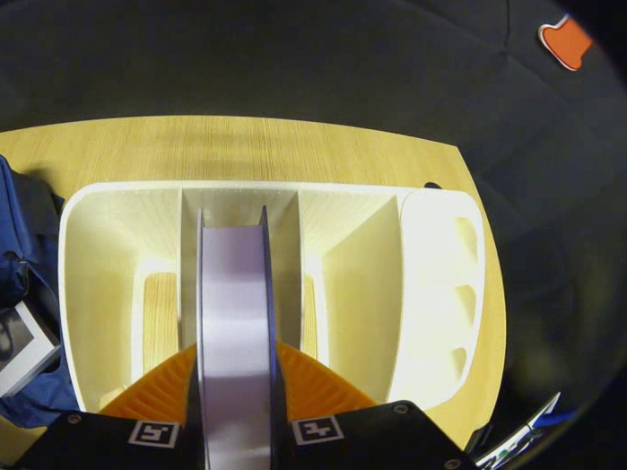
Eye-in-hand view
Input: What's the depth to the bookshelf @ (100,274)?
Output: 19.7 cm
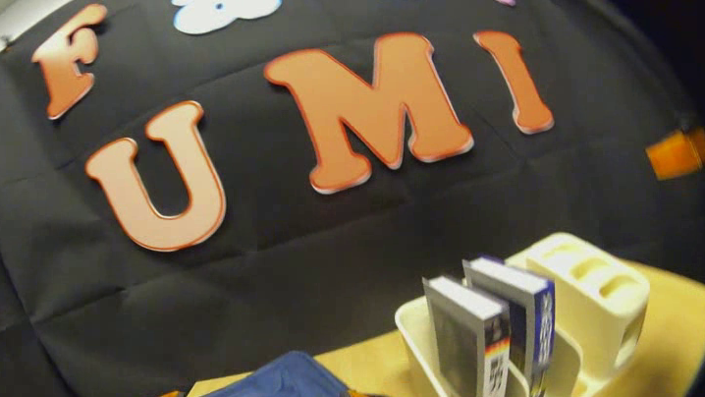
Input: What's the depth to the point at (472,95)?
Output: 62.1 cm
